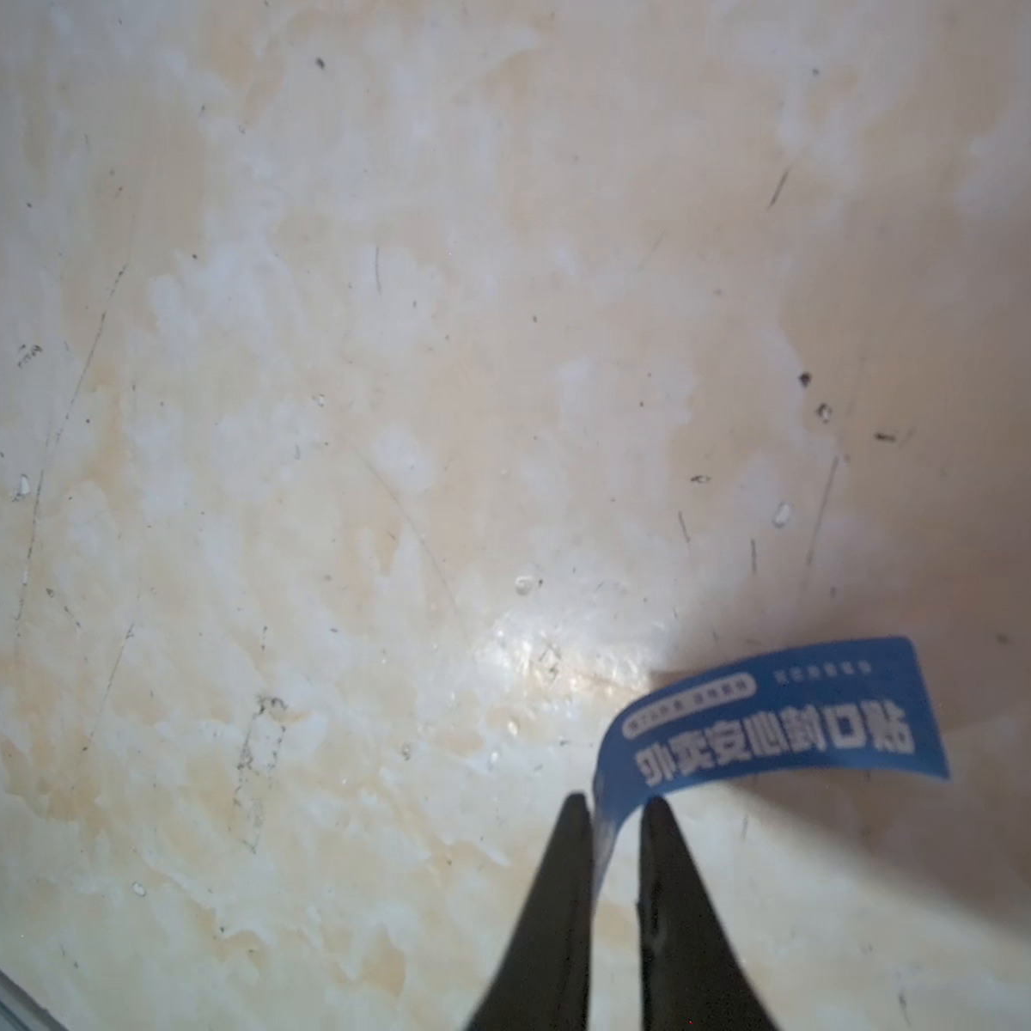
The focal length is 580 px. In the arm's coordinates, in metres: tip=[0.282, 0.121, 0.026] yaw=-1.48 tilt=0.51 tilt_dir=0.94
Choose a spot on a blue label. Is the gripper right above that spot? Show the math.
Blue label: at (771, 714)
Spot straight below the gripper: (641, 777)
Gap right in the picture ≈ 0.024 m
Gap up in the picture ≈ 0.016 m
Picture right, in the arm's axes = (cos(yaw), sin(yaw)) = (cos(-1.48), sin(-1.48)) = (0.091, -0.996)
Picture up, in the arm's axes = (-sin(yaw), cos(yaw)) = (0.996, 0.091)
Move = gap right × picture right + gap up × picture up = 0.024 × (0.091, -0.996) + 0.016 × (0.996, 0.091) = (0.018, -0.022) m
New position = tip + move = (0.282, 0.121) + (0.018, -0.022) = (0.300, 0.099) m
Length of the move = √(0.018² + (-0.022)²) = 0.028 m
Lined up (within 0.02 m)? 0.028 ≥ 0.02, so no
